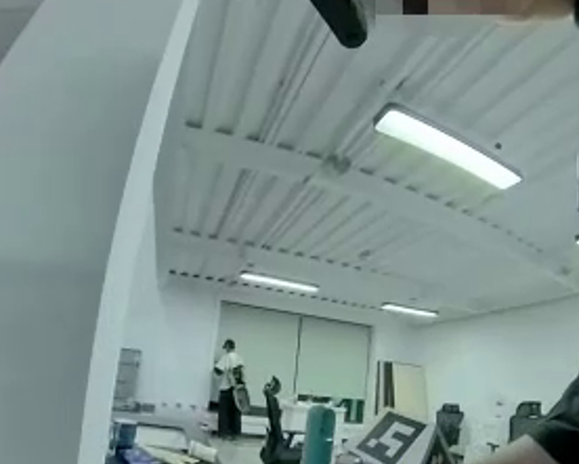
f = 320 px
Quick check: how far is point (156, 328) from point (84, 91) (meters)?

5.15 metres

What is the depth value of point (296, 374) (meters)?

4.77 metres

Please report the distance between the lens and point (156, 328). (Unit: meters)

4.78 metres

Report the point-to-point distance between point (296, 374) and point (143, 441). (Unit: meters)

4.22 metres

